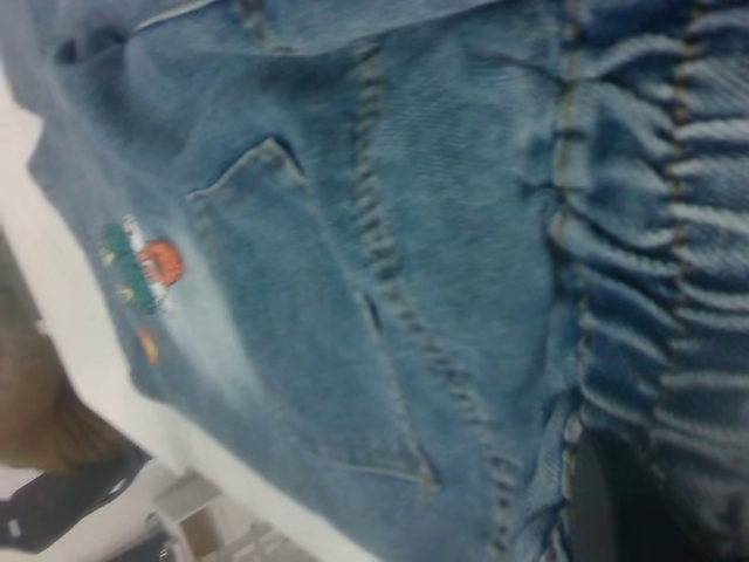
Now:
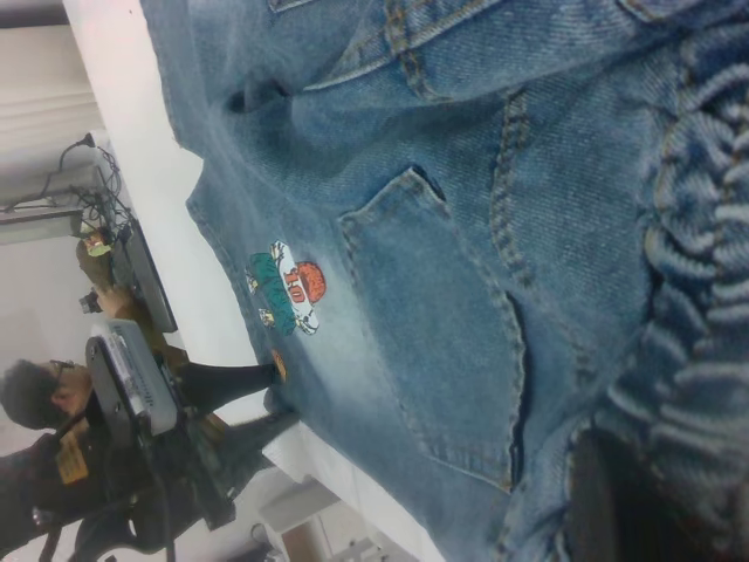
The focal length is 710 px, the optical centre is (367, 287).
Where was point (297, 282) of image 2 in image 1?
[149, 262]
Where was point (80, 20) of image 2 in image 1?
out of view
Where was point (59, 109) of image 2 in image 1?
out of view
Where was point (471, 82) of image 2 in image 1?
[322, 36]
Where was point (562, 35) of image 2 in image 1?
out of view
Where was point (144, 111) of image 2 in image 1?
out of view
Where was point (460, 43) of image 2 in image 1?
out of view
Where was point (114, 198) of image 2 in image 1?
out of view
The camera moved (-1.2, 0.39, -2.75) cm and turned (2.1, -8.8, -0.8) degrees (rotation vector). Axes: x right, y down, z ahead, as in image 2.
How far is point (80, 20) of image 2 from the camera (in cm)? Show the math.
In image 1: out of view, so can't triangulate
Depth by eye ≈ 78.3 cm
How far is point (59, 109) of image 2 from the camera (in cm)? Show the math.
In image 1: out of view, so can't triangulate
Depth by eye ≈ 103.6 cm
